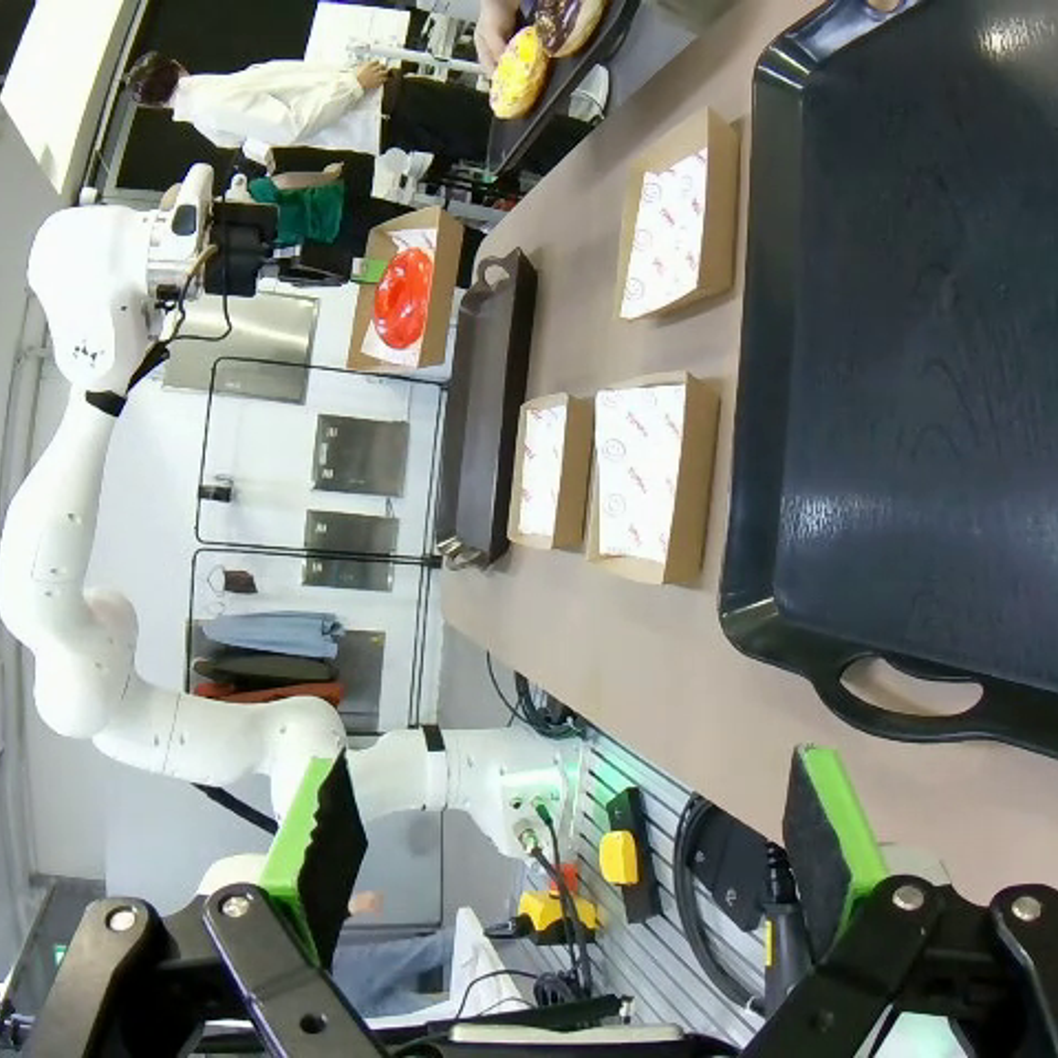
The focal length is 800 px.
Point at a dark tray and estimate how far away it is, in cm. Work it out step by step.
Position in the image: (479, 384)
Edges: (467, 562), (502, 258)
Size in the image = √((502 - 467)² + (562 - 258)²) = 306 px
True size ≈ 39.1 cm
Distance from the camera = focal length · true size / size in the image = 800 · 39.1 / 306 = 102.2 cm
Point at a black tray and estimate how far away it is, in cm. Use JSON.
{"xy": [970, 450], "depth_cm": 31.7}
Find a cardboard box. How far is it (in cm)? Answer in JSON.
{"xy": [430, 347], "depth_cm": 63.4}
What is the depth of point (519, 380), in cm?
90.6
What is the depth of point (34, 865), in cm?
335.4
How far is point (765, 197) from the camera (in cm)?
44.7
